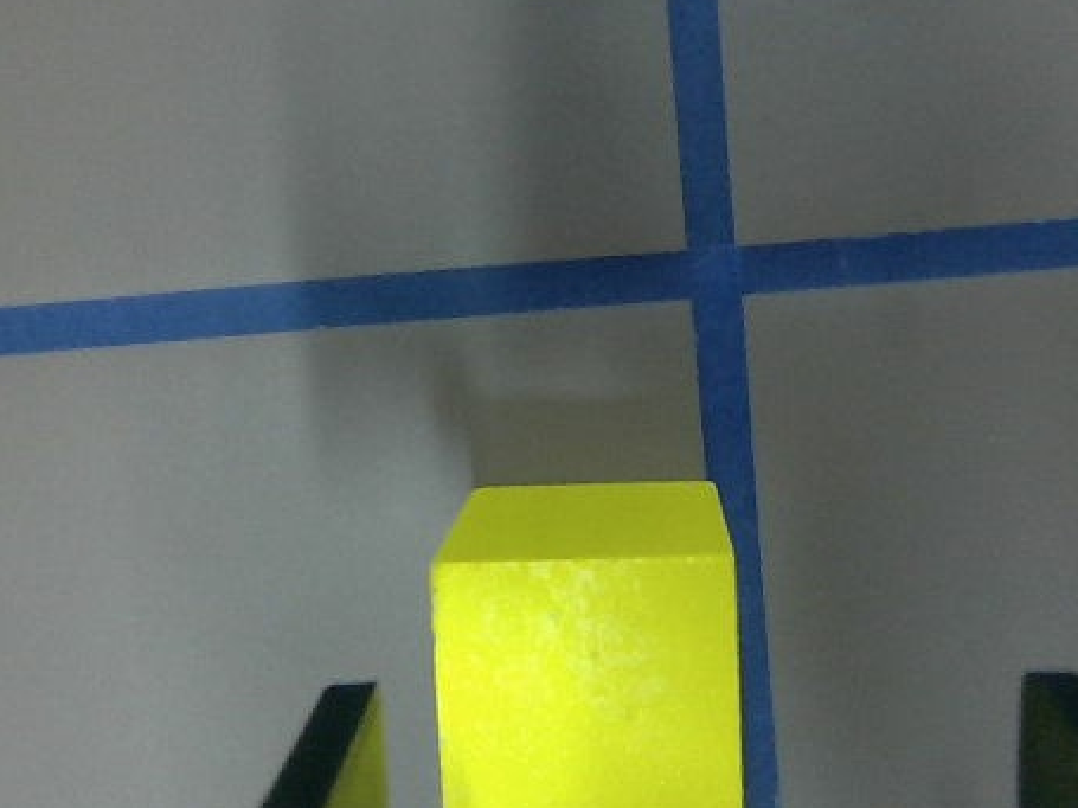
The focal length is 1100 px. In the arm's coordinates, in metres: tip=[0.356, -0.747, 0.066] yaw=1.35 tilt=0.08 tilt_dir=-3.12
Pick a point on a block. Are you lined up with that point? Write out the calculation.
Block: pixel (581, 595)
Where the gripper would land: (690, 665)
Gap right in the image ≈ -0.017 m
Gap up in the image ≈ 0.013 m
Image right, in the arm's axes = (cos(yaw), sin(yaw)) = (cos(1.35), sin(1.35)) = (0.219, 0.976)
Image up, in the arm's axes = (-sin(yaw), cos(yaw)) = (-0.976, 0.219)
Move = gap right * image right + gap up * image up = -0.017 * (0.219, 0.976) + 0.013 * (-0.976, 0.219) = (-0.016, -0.014) m
New position = tip + move = (0.356, -0.747) + (-0.016, -0.014) = (0.340, -0.761) m
Length of the move = sqrt((-0.016)^2 + (-0.014)^2) = 0.021 m
Lined up (within 0.02 m)? 0.021 >= 0.02, so no
